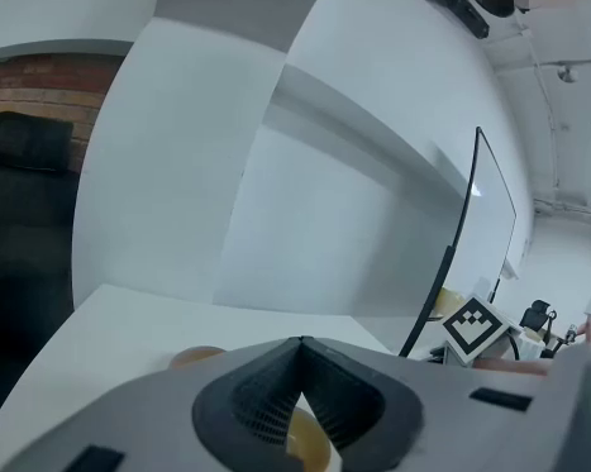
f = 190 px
Figure out whether point [433, 310] or point [399, 156] is nearer the camera.
Point [433, 310]
How much further from the camera does point [279, 220] appear to be than point [161, 206]? (Unit: cm) No need to be exact.
29 centimetres
At what distance from the camera does point [341, 401] appear? (Unit: cm) No need to be exact.
6 centimetres
Report the depth value at point [337, 225]. (Unit: cm) No need to be exact.
76 centimetres
How far from the camera would you say point [351, 184] is? (Unit: cm) No need to be exact.
75 centimetres
Give an estimate of the distance between point [161, 206] and point [341, 401]. (Unit: cm) No need to be exact.
48 centimetres
